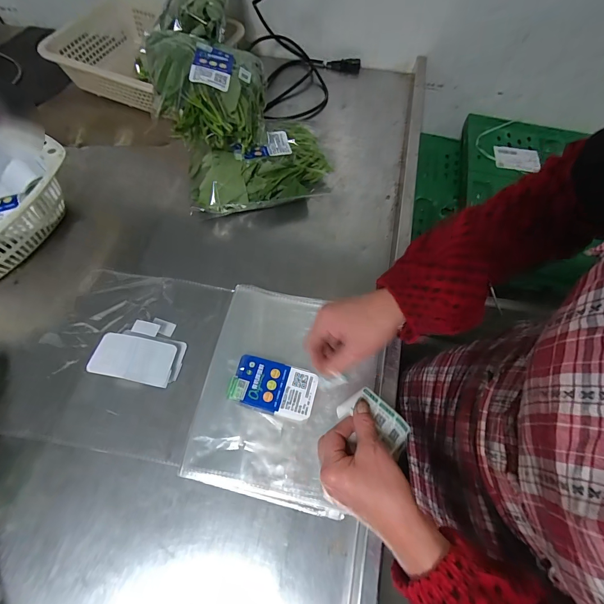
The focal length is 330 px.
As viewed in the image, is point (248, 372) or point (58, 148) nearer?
point (248, 372)

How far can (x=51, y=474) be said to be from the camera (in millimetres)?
400

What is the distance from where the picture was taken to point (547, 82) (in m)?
0.709

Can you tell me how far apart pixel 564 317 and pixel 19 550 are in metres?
0.587

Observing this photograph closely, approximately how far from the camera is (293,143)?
1.881ft

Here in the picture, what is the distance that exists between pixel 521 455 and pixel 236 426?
298 millimetres

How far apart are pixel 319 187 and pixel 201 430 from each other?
0.445m

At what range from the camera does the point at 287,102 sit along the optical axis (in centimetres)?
69.0

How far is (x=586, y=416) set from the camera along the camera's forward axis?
0.198 meters

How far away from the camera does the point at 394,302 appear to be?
32.5 centimetres

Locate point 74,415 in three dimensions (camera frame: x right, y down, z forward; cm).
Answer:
(-29.0, 14.4, 41.9)

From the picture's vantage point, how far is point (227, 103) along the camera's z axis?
0.514 meters

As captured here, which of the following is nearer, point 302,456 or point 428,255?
point 428,255

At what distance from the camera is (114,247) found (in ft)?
1.804

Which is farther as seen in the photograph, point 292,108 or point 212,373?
point 292,108

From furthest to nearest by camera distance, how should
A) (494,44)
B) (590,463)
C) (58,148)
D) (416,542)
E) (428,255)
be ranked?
(494,44), (58,148), (428,255), (416,542), (590,463)

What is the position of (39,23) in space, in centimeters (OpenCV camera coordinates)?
(-67.0, -71.0, 83.6)

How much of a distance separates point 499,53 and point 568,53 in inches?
5.01

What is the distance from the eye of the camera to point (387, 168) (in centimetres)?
62.1

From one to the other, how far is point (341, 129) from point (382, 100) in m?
0.130

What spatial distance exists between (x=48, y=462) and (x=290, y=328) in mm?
344

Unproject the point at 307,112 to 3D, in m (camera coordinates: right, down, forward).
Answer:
(0.011, -0.391, 0.678)

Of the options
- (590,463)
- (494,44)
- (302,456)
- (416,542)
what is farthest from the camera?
(494,44)
